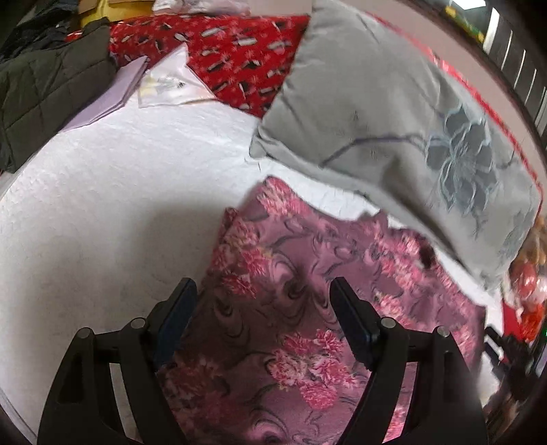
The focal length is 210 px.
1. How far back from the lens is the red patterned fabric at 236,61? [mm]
320
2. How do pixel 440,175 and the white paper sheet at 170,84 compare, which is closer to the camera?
pixel 440,175
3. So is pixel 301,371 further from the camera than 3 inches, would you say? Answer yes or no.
yes
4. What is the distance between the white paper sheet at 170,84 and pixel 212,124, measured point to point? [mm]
185
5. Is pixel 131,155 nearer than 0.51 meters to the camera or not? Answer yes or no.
yes
